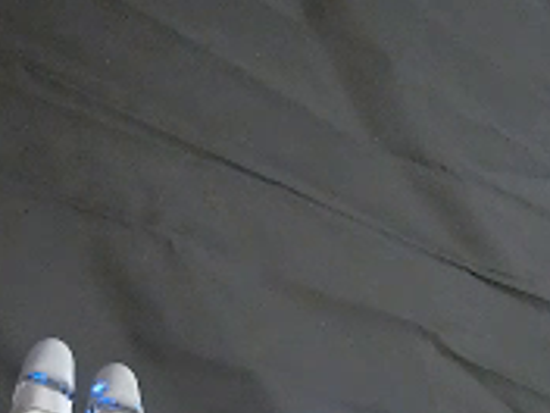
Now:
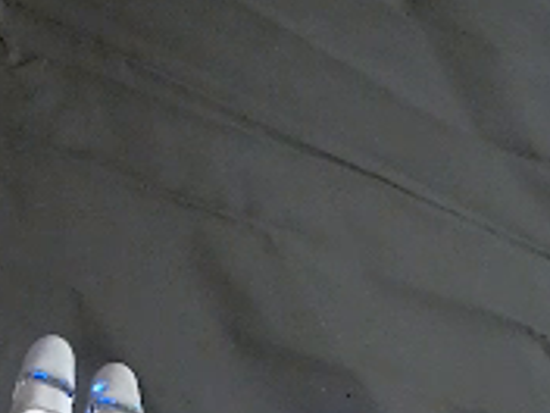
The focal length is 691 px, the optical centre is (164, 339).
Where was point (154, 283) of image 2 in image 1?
[54, 290]
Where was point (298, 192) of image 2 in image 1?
[198, 198]
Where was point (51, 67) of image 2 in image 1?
out of view
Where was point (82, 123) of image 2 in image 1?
out of view
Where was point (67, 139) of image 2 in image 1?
out of view
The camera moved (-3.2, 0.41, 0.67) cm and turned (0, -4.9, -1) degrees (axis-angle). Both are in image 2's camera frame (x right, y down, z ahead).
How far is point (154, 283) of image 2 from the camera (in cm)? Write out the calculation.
Match in image 1: (54, 290)
Lens distortion: small
With the camera's turn undone = (54, 290) rotated by (0, 4.9, 1) degrees = (115, 289)
Shift in x = 115 - 154 = -39 px
Pixels from centre = 115 - 164 = -49 px
Depth = (focal length * move right - pixels from centre * move ahead) / shift = (691 * (-3.2) - (-49) * 0.67) / (-39) = (-2211.2 - (-32.83)) / (-39) = -2178.37 / (-39) = 55.9 cm
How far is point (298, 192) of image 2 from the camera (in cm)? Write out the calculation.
Match in image 1: (198, 198)
Lens distortion: small, but non-square pixels can throw off triangulation
Depth: about 60.4 cm
